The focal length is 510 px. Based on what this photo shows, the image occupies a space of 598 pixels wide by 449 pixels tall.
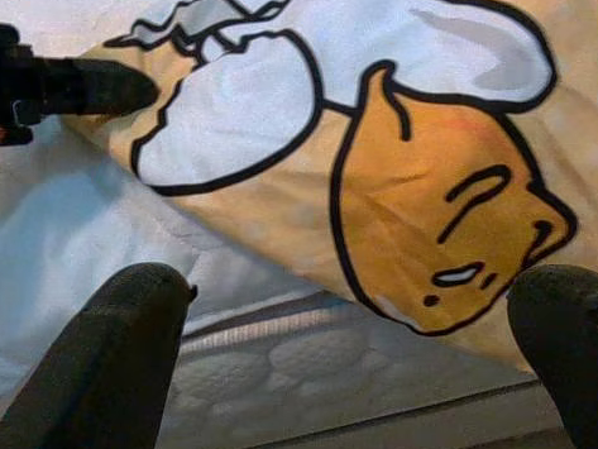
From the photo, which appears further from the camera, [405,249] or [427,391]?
[427,391]

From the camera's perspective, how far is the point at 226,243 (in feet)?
0.929

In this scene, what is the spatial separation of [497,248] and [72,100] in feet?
0.767

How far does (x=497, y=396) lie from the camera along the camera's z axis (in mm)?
468

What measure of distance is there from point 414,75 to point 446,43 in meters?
0.024

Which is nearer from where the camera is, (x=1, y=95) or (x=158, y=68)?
(x=1, y=95)

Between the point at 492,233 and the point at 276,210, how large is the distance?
0.112m

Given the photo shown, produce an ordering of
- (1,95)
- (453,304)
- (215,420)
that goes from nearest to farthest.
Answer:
(1,95)
(453,304)
(215,420)

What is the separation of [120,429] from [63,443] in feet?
0.041

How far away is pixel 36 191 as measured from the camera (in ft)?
0.979

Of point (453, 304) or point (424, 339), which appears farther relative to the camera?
point (424, 339)

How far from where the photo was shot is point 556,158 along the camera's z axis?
0.831 feet

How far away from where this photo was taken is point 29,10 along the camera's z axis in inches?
14.90

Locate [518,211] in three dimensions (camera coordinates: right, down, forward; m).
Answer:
(0.113, -0.006, 0.259)

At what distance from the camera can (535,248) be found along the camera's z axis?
0.269 meters

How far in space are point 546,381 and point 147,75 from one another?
0.266m

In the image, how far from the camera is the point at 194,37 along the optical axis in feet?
1.000

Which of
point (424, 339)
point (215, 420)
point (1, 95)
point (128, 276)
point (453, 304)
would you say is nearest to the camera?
point (128, 276)

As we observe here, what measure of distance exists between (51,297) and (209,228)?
0.096 metres

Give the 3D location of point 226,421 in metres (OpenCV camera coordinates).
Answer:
(-0.055, 0.151, 0.387)

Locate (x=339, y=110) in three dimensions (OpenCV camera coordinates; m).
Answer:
(0.020, -0.057, 0.256)

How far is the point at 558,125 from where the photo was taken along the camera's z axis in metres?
0.248

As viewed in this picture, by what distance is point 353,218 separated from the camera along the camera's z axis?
254 mm
